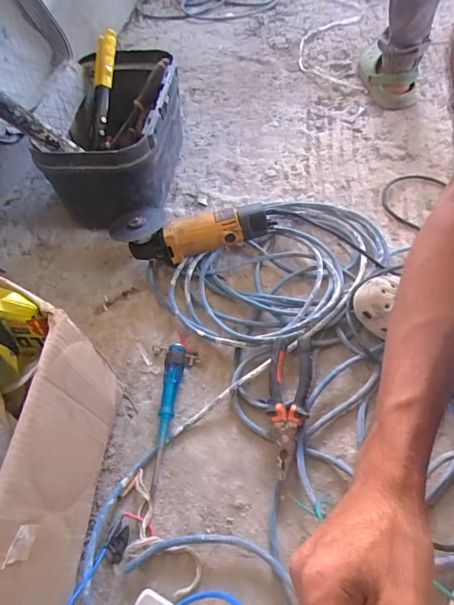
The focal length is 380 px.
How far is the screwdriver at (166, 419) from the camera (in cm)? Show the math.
Edges: (177, 343), (154, 499)
True size parallel to the image plane ≈ 21.5 cm
Size in pixels = sqrt((177 - 154)^2 + (499 - 343)^2) = 158 px
Depth = focal length * true size / size in pixels = 380 * 21.5 / 158 = 51.7 cm
